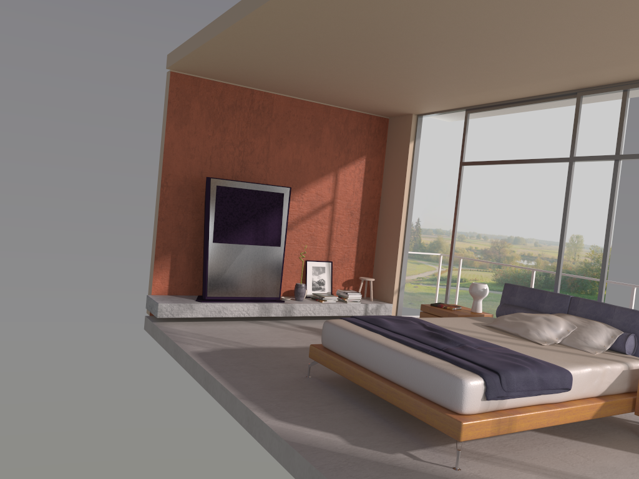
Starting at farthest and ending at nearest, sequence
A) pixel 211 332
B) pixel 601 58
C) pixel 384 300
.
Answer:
pixel 384 300 > pixel 211 332 > pixel 601 58

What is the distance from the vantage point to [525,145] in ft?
79.3

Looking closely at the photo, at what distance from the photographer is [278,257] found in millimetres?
7522

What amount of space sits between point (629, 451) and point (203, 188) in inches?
218

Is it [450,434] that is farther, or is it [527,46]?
[527,46]

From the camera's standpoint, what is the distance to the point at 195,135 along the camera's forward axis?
23.8ft

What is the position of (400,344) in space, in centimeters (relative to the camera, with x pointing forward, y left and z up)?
(436, -64, -83)

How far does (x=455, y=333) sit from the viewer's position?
4.90 meters

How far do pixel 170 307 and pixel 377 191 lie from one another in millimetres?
3804

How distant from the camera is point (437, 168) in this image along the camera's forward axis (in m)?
24.8

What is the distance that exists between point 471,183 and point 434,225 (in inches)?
97.0

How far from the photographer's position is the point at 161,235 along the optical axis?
7150 mm

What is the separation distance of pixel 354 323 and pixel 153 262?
3290 mm

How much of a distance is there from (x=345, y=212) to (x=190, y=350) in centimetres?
367

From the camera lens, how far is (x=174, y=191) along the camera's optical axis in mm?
7181

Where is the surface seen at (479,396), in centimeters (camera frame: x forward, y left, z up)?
(363, -105, -103)

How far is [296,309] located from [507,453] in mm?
4116

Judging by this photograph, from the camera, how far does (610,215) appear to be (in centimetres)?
569

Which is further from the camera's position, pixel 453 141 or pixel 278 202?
pixel 453 141

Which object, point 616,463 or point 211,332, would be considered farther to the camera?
point 211,332

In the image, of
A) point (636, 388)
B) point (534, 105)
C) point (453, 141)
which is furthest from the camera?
point (453, 141)

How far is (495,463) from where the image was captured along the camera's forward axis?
3.67m

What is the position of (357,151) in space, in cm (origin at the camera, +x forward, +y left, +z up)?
(855, -59, 136)
